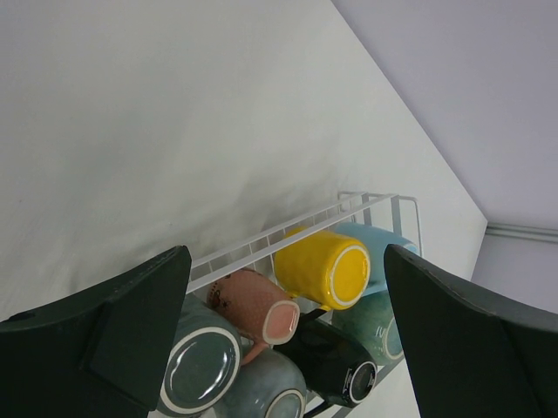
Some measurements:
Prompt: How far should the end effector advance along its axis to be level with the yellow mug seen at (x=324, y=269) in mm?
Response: 102 millimetres.

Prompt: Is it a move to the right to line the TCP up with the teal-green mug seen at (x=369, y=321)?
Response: Yep.

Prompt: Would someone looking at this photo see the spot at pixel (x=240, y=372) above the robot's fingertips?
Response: Nope.

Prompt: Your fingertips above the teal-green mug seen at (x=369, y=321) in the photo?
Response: Yep.

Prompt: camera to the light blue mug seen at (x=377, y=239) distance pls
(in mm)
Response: 429 millimetres.

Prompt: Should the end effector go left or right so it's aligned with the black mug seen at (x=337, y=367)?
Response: Right.

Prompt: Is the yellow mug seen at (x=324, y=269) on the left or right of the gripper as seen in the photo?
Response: Right.

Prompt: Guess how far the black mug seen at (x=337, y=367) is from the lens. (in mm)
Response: 366 millimetres.

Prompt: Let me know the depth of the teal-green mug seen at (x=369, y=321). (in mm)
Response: 445 millimetres.

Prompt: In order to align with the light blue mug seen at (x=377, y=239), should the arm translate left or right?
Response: Right.

